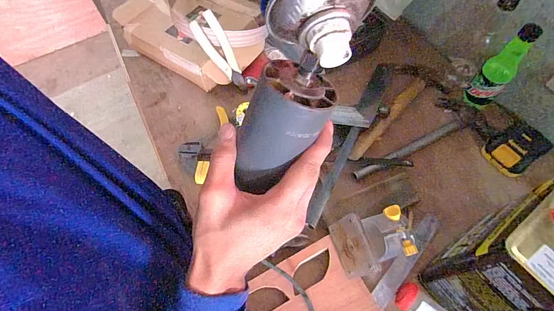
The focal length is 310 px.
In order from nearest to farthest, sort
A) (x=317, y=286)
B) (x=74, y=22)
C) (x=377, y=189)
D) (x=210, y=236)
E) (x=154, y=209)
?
(x=210, y=236), (x=154, y=209), (x=317, y=286), (x=377, y=189), (x=74, y=22)

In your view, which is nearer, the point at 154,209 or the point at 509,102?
the point at 154,209

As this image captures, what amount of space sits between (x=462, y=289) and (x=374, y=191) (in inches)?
8.15

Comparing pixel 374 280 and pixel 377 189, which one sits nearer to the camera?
pixel 374 280

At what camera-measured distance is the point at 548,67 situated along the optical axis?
0.580 metres

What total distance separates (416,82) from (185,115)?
1.773ft

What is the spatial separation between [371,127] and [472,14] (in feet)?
1.079

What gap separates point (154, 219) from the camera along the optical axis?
347mm

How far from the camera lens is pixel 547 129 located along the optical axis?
0.602 m

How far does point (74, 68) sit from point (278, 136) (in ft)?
7.053

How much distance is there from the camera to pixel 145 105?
729 mm

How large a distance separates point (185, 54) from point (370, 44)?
449 millimetres

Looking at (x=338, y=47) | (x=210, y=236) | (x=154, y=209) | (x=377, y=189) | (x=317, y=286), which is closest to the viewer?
(x=338, y=47)

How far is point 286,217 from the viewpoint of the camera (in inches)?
9.52

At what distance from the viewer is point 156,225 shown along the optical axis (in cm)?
34.4

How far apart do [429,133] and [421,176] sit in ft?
0.385

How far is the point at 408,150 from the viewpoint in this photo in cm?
63.9

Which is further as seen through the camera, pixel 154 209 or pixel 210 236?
pixel 154 209

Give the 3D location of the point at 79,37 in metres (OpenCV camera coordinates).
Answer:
(-1.249, -0.748, 1.942)

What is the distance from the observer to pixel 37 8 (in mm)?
1717

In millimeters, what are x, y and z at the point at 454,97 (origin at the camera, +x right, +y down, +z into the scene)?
(392, -127, 683)

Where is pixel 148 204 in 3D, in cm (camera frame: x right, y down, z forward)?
(-14.5, 5.6, 35.1)

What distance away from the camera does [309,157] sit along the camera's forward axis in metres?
0.245
